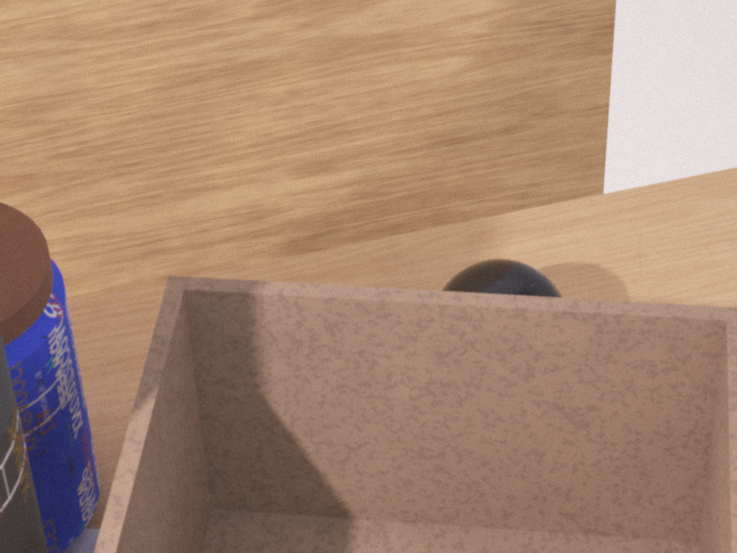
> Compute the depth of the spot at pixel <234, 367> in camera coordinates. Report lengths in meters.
0.730
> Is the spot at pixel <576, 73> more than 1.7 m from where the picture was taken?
no
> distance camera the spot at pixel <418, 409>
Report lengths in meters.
0.734
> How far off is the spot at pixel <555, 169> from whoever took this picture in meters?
1.268
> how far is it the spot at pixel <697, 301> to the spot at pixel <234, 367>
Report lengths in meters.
0.235
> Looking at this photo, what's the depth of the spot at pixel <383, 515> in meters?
0.776
